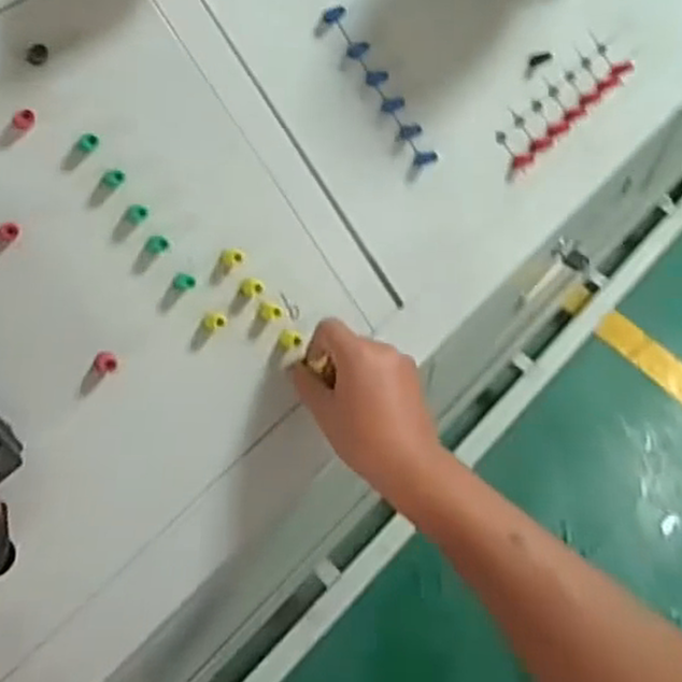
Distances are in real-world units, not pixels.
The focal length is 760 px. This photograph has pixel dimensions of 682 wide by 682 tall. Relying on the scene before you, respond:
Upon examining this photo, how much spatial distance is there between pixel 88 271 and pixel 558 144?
1.461ft

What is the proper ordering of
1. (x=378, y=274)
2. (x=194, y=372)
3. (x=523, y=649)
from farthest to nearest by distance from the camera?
1. (x=378, y=274)
2. (x=194, y=372)
3. (x=523, y=649)

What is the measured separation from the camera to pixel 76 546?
21.76 inches

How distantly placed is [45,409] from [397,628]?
3.346 feet

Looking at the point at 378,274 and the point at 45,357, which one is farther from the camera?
the point at 378,274

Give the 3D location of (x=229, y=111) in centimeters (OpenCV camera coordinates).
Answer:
(-8.6, -17.7, 56.0)

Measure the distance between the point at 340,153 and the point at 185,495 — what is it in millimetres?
285

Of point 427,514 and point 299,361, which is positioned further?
point 299,361

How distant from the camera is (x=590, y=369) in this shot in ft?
5.343

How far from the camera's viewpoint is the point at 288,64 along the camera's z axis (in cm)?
57.8

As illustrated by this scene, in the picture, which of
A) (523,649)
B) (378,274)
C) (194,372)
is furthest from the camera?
(378,274)

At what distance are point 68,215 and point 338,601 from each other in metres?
1.033

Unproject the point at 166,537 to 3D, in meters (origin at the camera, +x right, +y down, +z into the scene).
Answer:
(-0.124, 0.131, 0.577)

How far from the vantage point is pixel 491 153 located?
2.223ft

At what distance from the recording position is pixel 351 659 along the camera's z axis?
1402mm

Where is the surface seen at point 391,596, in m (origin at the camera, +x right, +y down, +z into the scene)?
(0.083, 0.412, 1.412)

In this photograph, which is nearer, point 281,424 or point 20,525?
point 20,525

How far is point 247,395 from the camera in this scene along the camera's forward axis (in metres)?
0.594

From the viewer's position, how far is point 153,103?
0.529 m

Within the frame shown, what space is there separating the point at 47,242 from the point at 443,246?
327mm

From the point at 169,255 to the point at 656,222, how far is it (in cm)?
139.4

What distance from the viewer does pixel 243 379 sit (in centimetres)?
59.2

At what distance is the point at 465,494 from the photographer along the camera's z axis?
524 mm
